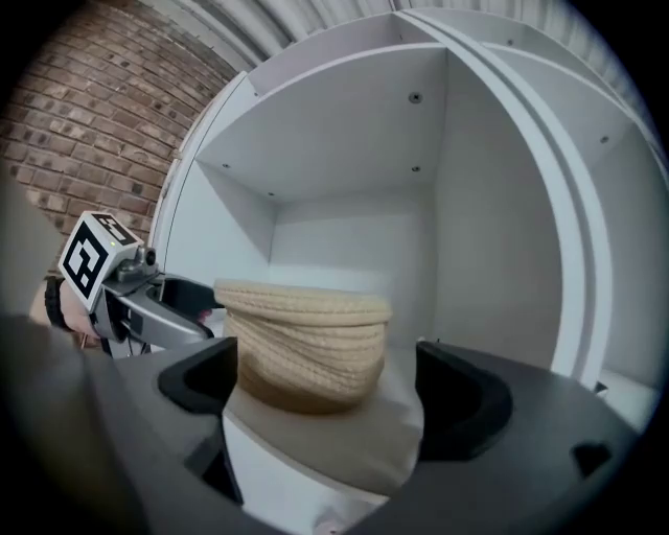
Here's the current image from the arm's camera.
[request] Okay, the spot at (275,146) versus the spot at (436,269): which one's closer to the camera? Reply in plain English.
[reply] The spot at (275,146) is nearer.
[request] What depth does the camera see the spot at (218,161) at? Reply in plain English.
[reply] Estimated at 8.7 inches.
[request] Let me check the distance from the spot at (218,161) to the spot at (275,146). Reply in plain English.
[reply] ~4.8 inches
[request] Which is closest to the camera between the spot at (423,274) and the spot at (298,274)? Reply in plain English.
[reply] The spot at (423,274) is the nearer one.
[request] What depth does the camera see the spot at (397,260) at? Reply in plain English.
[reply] I'd say 10.7 inches.
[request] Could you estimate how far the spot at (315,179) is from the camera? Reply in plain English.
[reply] It's 11.4 inches away.
